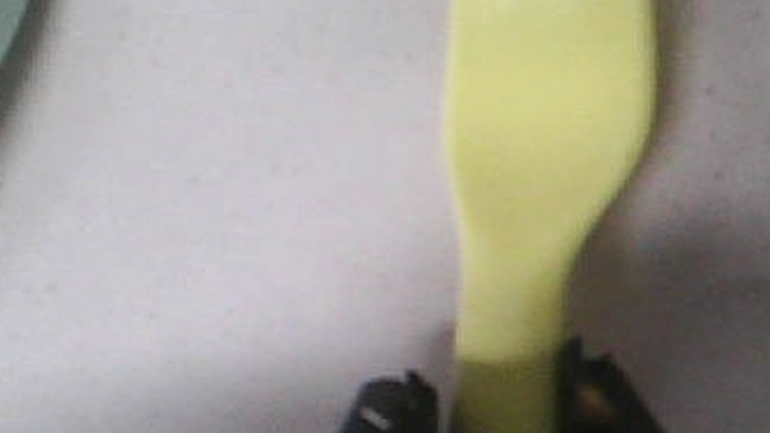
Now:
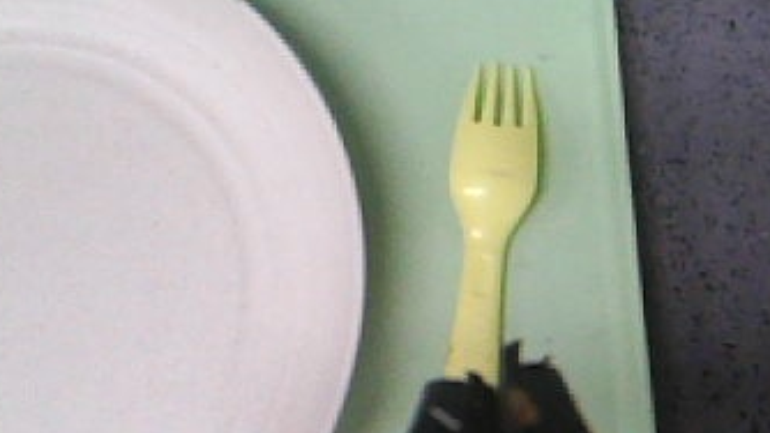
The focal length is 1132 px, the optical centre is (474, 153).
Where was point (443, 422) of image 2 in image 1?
on the gripper
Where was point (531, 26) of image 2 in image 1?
out of view
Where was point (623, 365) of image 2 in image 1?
out of view
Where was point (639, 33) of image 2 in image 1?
out of view
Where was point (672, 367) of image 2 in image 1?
out of view
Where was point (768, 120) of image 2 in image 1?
out of view
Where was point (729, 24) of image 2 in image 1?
out of view
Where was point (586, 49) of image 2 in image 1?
out of view
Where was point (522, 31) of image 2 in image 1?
out of view
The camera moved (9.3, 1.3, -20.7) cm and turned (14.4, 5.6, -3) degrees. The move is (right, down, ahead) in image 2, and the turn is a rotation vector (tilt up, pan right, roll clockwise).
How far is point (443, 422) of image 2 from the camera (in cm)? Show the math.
Match in image 1: it moves with the camera, so can't triangulate
Depth ≈ 10.1 cm
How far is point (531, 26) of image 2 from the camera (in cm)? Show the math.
Match in image 1: out of view, so can't triangulate
Depth ≈ 35.1 cm
